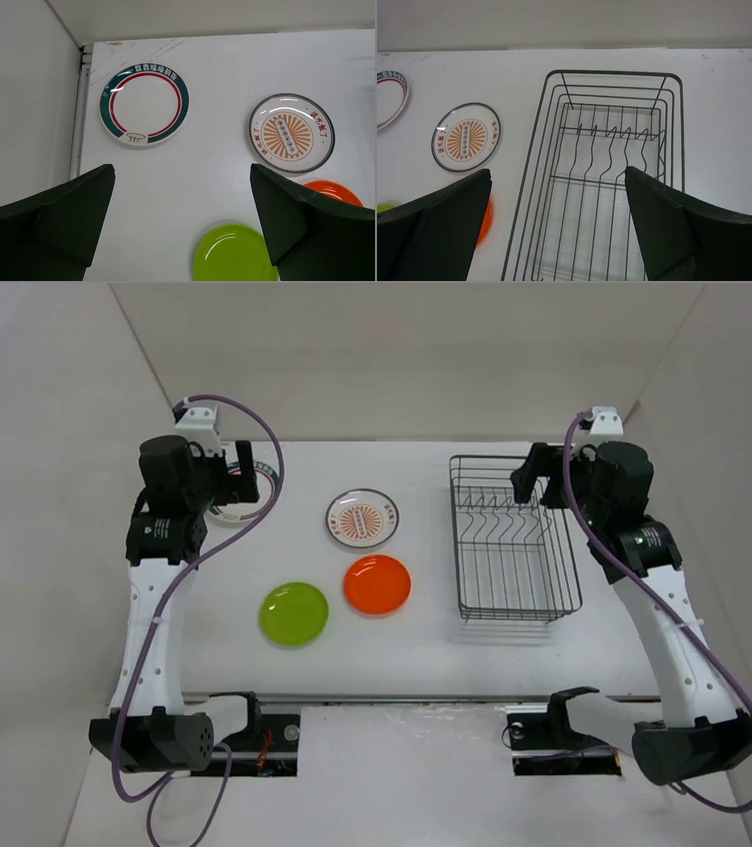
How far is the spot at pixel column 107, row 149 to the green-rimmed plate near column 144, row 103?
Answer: 13.0 cm
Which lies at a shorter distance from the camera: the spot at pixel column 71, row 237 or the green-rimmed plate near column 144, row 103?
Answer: The spot at pixel column 71, row 237
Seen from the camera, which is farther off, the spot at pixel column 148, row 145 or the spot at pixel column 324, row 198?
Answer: The spot at pixel column 148, row 145
